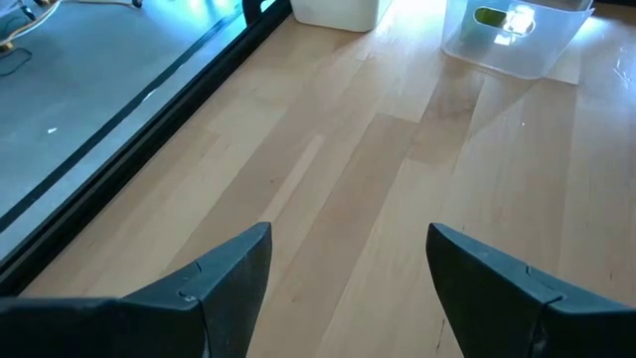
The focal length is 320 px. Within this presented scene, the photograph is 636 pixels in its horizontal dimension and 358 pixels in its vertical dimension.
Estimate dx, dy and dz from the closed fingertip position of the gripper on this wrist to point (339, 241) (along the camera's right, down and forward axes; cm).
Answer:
(0.5, 3.0, 16.1)

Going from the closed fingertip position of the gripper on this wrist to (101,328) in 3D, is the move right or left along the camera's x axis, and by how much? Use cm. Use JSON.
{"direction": "left", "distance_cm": 3.6}

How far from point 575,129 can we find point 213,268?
374 mm

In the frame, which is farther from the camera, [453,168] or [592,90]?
[592,90]

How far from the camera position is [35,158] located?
1.51 meters

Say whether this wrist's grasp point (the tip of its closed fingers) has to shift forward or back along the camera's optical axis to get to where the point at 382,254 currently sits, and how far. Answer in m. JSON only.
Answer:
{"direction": "forward", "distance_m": 0.151}

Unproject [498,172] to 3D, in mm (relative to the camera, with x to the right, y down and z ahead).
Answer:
(163, -9, 295)

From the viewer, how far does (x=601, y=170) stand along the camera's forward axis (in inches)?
11.32

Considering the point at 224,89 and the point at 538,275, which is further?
the point at 224,89

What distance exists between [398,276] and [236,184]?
0.17 m

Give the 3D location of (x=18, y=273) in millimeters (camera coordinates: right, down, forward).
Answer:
(-249, 76, 263)

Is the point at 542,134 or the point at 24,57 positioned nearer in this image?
the point at 542,134

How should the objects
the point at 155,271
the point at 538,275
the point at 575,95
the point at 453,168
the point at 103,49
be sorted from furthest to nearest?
the point at 103,49, the point at 575,95, the point at 453,168, the point at 155,271, the point at 538,275

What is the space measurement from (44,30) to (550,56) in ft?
9.65

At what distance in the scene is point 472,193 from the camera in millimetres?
285

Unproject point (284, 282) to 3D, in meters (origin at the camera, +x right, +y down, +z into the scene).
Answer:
(-0.028, 0.079, 0.254)

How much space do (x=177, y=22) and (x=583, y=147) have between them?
2.41 metres

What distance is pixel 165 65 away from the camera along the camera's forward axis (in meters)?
1.85

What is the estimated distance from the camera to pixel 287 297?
24.7 centimetres

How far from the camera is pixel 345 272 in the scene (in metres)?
0.25

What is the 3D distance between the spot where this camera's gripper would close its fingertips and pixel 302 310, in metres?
0.15

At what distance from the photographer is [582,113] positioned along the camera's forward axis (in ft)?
1.07

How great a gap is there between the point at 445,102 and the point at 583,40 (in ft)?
0.69

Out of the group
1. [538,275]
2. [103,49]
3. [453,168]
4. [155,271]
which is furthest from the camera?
[103,49]

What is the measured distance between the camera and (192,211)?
11.71 inches

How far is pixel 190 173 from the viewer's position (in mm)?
323

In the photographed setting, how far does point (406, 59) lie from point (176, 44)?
199.3 centimetres
